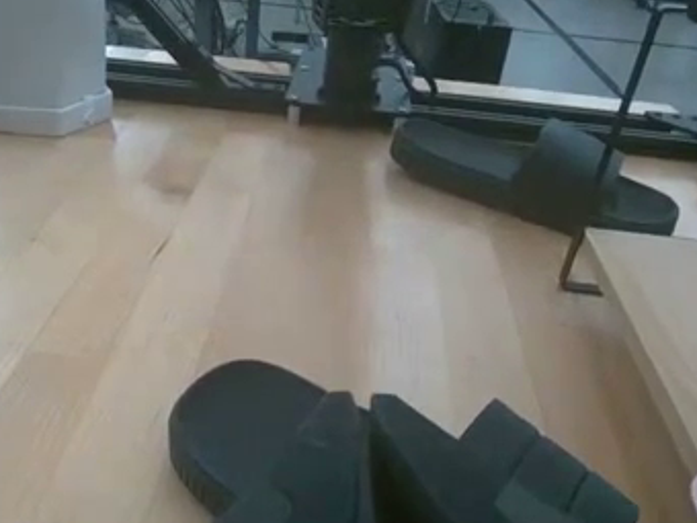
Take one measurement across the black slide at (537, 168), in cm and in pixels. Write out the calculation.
Real size: about 23.7 cm
Opposite edges: (402, 123), (676, 215)
Apparent size = sqrt((676 - 402)^2 + (215 - 123)^2) = 289 px
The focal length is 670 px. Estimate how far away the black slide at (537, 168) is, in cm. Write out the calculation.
Depth = focal length * real size / apparent size = 670 * 23.7 / 289 = 54.9 cm
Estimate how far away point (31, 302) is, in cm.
40.0
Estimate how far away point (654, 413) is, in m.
0.364
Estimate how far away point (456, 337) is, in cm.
40.6
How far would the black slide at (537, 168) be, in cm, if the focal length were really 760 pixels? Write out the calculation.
Depth = focal length * real size / apparent size = 760 * 23.7 / 289 = 62.3 cm
